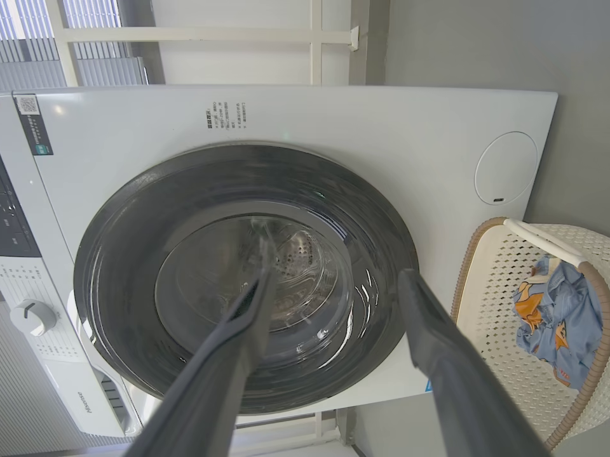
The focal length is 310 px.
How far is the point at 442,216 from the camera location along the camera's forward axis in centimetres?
44.5

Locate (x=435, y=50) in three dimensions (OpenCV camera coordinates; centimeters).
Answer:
(31.7, -43.4, 73.5)

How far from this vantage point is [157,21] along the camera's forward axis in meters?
1.034

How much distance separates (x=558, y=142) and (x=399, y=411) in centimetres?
102.9

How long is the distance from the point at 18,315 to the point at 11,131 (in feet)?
0.824

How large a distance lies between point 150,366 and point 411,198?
17.39 inches

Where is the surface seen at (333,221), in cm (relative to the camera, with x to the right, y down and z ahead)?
(3.7, -0.9, 40.0)

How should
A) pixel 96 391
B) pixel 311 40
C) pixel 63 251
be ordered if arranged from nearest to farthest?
pixel 63 251
pixel 96 391
pixel 311 40

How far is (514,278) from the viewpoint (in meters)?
0.463

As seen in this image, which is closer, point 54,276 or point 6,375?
point 54,276

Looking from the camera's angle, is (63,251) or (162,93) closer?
(162,93)

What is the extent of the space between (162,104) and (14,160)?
179 mm

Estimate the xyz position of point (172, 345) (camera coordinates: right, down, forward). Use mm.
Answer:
(-197, 175, 482)

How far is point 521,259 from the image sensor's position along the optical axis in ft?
1.463

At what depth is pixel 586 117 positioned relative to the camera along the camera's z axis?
0.378 m

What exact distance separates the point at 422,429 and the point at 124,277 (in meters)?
0.960

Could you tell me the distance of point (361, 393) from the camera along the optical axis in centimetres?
59.7

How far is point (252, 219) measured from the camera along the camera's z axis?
0.433m

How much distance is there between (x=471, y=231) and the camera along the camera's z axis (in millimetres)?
462

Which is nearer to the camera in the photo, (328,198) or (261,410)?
(328,198)

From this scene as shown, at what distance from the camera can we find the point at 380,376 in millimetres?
578

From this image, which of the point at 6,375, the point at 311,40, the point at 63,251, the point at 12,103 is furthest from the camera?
the point at 6,375

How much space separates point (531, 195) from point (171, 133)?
1.716 feet
